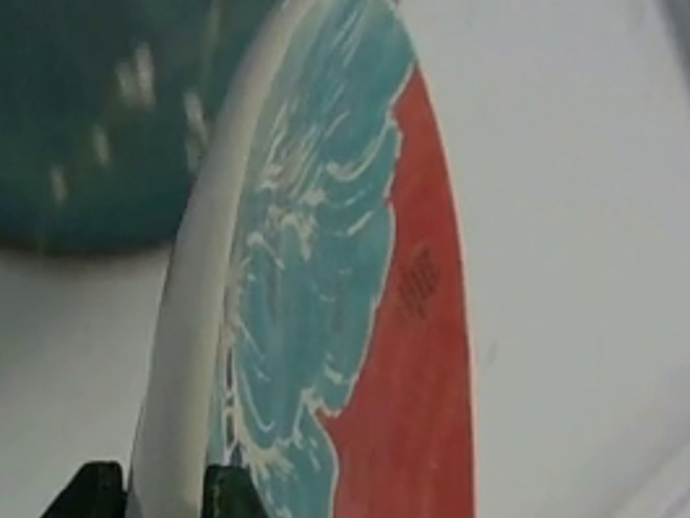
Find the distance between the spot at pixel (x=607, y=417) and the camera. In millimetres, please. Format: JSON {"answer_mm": 590}
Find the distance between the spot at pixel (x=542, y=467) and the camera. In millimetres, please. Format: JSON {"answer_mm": 555}
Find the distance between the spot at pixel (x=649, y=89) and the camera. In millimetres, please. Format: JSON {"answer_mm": 531}
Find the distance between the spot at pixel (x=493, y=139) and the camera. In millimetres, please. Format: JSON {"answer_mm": 449}
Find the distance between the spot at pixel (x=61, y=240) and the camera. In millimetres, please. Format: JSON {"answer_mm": 289}
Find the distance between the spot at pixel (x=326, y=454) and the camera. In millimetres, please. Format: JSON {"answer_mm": 220}
